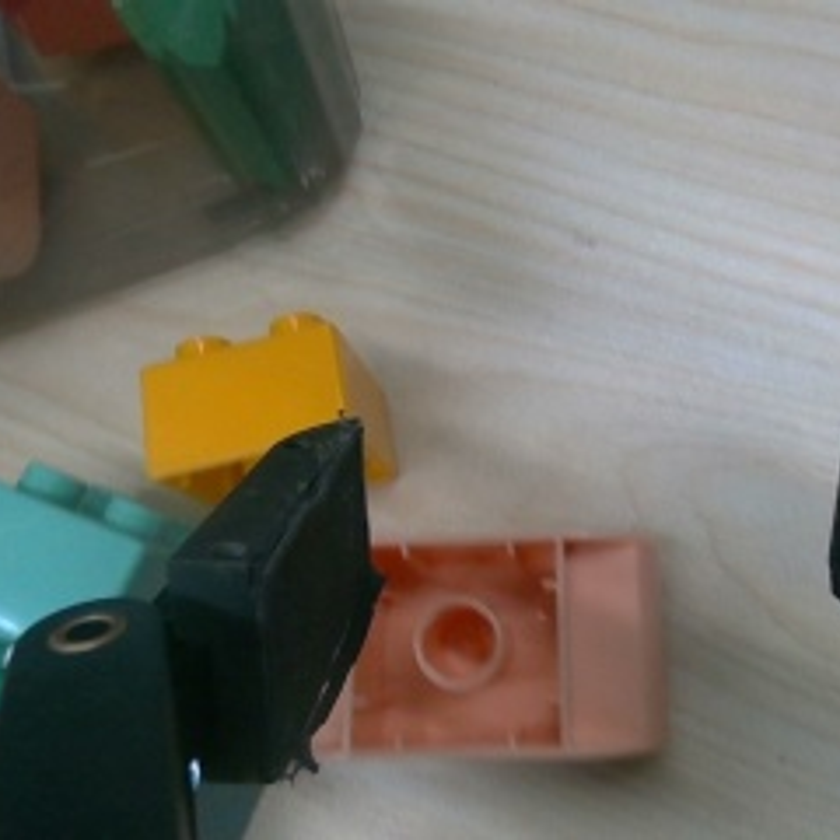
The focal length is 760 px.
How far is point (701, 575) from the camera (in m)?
0.14
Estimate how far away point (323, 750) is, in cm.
10.7
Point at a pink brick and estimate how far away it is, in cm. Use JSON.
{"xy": [512, 645], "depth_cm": 11.8}
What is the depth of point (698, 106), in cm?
16.4
